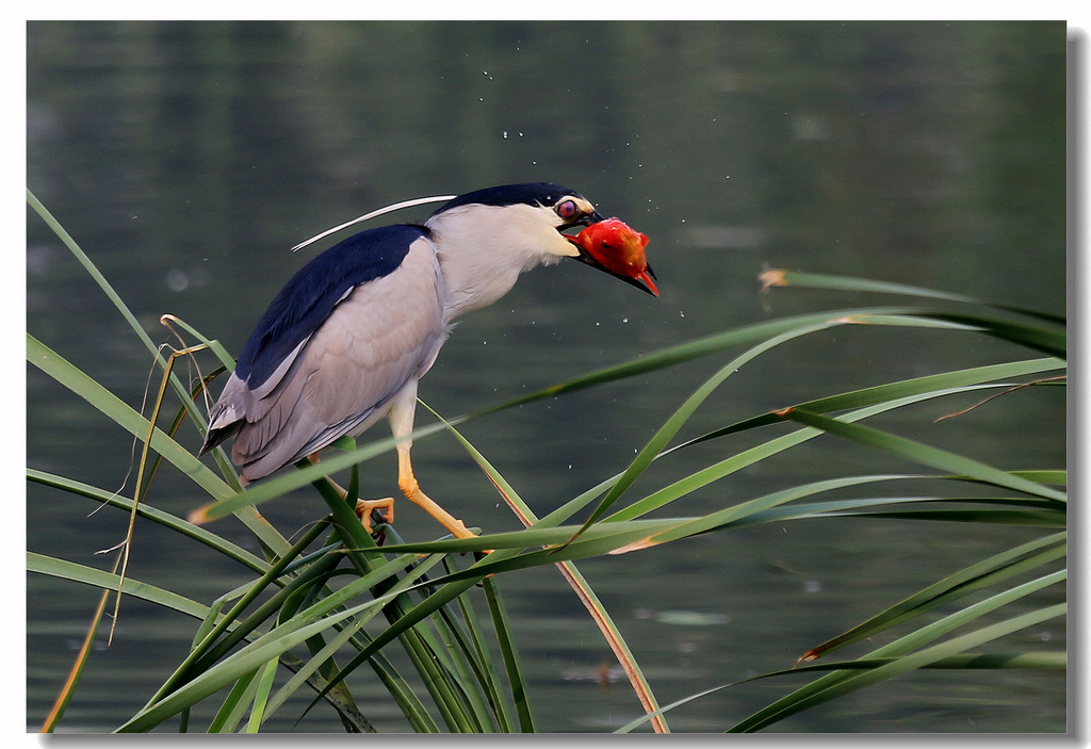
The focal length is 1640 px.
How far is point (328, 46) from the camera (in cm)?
175.0
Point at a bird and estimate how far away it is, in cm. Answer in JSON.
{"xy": [387, 329], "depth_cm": 162.9}
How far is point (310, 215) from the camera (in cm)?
193.4
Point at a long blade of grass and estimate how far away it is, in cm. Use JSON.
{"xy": [860, 664], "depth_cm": 120.4}
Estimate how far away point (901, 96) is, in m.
1.865
